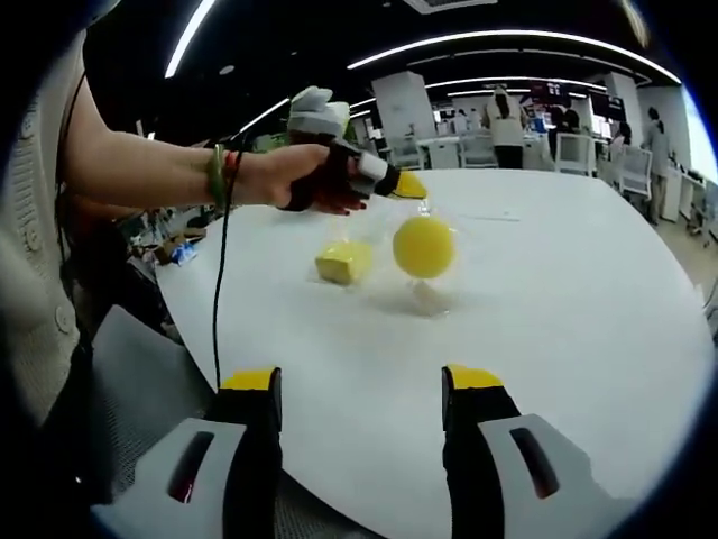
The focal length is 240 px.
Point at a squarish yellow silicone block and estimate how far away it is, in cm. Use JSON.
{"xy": [344, 261], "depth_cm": 38.5}
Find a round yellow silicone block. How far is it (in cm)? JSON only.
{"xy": [424, 238], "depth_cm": 27.9}
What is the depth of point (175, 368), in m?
0.268
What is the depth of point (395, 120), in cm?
466.2
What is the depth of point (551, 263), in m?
0.293
